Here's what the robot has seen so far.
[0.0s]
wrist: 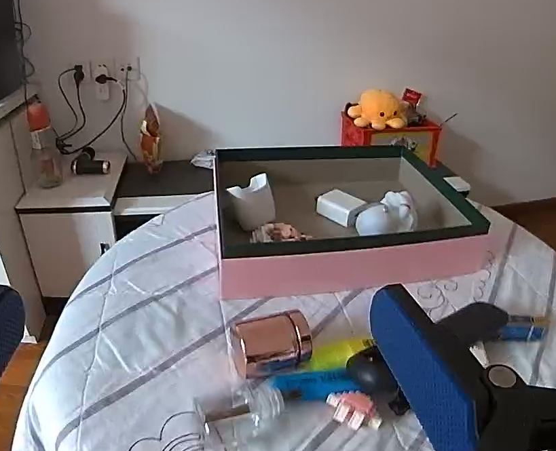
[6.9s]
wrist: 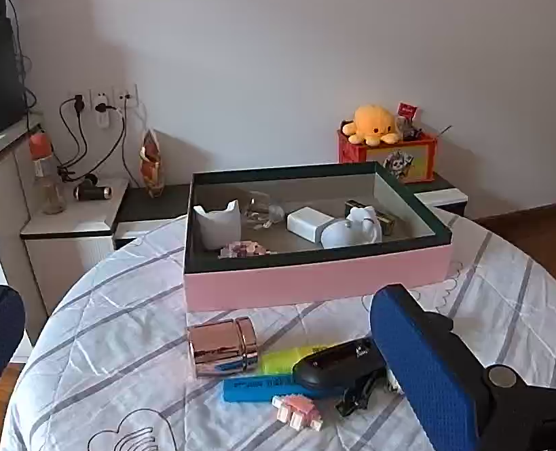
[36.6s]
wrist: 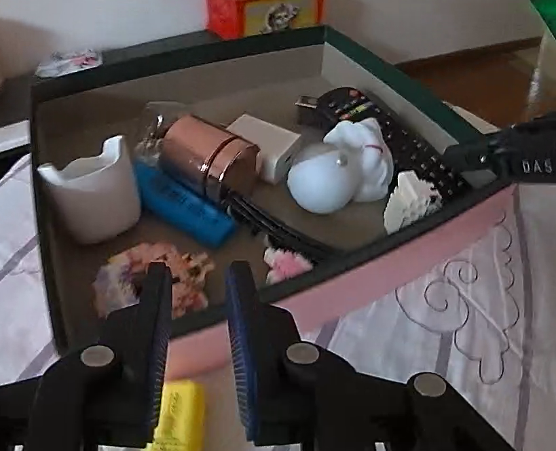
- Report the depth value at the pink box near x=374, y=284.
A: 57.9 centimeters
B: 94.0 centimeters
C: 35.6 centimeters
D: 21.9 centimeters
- D
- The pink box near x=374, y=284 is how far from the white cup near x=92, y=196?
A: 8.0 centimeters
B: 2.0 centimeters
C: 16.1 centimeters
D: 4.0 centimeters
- C
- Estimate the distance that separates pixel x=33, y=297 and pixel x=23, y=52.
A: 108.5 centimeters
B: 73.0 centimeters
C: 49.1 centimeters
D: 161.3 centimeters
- A
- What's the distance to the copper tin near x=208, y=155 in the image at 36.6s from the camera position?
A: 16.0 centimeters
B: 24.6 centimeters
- B
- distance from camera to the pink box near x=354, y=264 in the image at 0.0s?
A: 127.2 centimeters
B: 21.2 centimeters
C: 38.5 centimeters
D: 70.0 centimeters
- C
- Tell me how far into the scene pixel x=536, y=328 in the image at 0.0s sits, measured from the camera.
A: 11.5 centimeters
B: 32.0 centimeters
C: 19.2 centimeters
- B
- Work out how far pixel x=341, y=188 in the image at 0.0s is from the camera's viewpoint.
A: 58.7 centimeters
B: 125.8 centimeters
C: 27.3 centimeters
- A
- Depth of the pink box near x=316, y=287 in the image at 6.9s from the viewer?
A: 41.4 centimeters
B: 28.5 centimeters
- A
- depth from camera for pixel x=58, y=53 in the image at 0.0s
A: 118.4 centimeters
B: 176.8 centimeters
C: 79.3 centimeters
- A
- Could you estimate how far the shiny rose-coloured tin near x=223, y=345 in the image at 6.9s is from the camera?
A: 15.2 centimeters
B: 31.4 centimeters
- B
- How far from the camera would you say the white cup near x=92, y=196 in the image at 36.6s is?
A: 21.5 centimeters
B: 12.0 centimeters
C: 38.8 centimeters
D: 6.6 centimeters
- A
